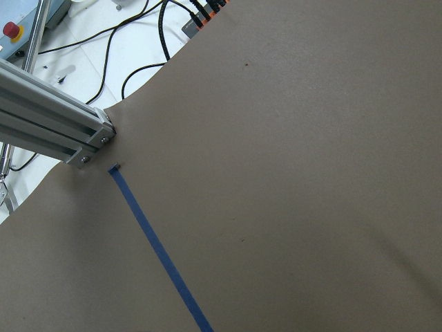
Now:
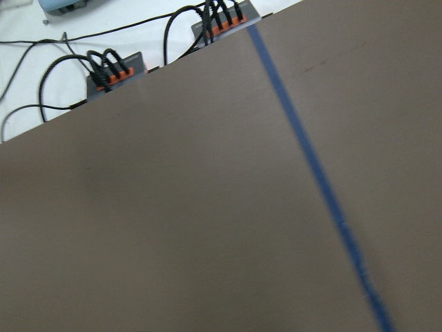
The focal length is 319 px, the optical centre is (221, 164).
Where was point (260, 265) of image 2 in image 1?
out of view
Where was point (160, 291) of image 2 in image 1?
[383, 134]
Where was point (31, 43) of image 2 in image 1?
[112, 30]
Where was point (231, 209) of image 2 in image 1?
[425, 31]
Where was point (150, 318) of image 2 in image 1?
[384, 163]
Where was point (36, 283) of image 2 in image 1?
[238, 184]
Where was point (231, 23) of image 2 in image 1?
out of view
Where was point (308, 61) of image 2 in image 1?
out of view
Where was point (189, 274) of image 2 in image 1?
[409, 106]
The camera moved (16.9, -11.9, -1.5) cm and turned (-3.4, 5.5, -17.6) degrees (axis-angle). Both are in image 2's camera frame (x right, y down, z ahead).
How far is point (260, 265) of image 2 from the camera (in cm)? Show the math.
In image 1: out of view, so can't triangulate
Depth ≈ 28.2 cm
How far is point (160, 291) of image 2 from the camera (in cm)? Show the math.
In image 1: (383, 134)
Lens distortion: small
With the camera's turn undone = (383, 134) rotated by (3.4, -5.5, 17.6) degrees = (351, 161)
Parallax in x = 351 − 160 = 191 px
Pixels from centre = 351 − 221 = 130 px
Depth = (focal length × move right − pixels from centre × move ahead) / parallax = (319 × 16.9 − 130 × (-1.5)) / 191 = (5391.1 − (-195)) / 191 = 5586.1 / 191 = 29.2 cm
